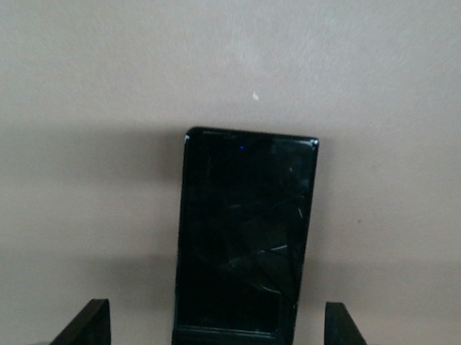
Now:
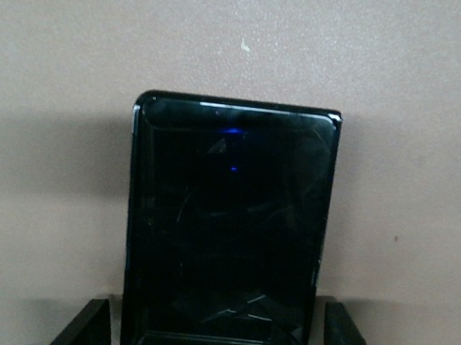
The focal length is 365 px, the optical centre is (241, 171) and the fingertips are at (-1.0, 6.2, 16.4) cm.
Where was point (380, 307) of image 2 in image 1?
[350, 270]
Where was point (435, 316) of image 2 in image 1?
[388, 275]
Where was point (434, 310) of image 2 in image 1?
[388, 271]
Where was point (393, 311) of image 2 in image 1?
[359, 273]
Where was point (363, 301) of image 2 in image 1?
[337, 265]
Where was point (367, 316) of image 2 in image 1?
[341, 276]
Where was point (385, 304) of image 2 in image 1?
[353, 267]
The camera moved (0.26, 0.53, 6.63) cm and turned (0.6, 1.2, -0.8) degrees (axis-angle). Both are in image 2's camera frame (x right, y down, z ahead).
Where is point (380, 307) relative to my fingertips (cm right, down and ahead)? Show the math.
In image 1: (350, 270)
Lens distortion: small
With the camera's turn undone = (350, 270) rotated by (-0.6, -1.2, 0.8) degrees = (341, 275)
Shift in x = 341 - 380 = -39 px
Pixels from centre = 341 - 241 = 100 px
Depth = (focal length * move right - pixels from centre * move ahead) / shift = (365 * 0.26 - 100 * 6.63) / (-39) = (94.9 - 663) / (-39) = -568.1 / (-39) = 14.6 cm
Right of the camera = (x - centre x) * depth / focal length = (380 - 241) * 14.6 / 365 = 5.6 cm
Down from the camera = (y - centre y) * depth / focal length = (307 - 171) * 14.6 / 365 = 5.4 cm
Offset = (right, down, depth) - fingertips = (5.6, 5.4, 14.6) - (-1.0, 6.2, 16.4) = (6.6, -0.8, -1.8) cm
Between the fingers? no
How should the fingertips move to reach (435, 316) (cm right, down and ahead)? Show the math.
In image 1: (388, 275)
Lens distortion: small
With the camera's turn undone = (388, 275) rotated by (-0.6, -1.2, 0.8) degrees = (378, 280)
Shift in x = 378 - 435 = -57 px
Pixels from centre = 378 - 241 = 137 px
Depth = (focal length * move right - pixels from centre * move ahead) / shift = (365 * 0.26 - 137 * 6.63) / (-57) = (94.9 - 908.31) / (-57) = -813.41 / (-57) = 14.3 cm
Right of the camera = (x - centre x) * depth / focal length = (435 - 241) * 14.3 / 365 = 7.6 cm
Down from the camera = (y - centre y) * depth / focal length = (316 - 171) * 14.3 / 365 = 5.7 cm
Offset = (right, down, depth) - fingertips = (7.6, 5.7, 14.3) - (-1.0, 6.2, 16.4) = (8.6, -0.5, -2.1) cm
Between the fingers? no
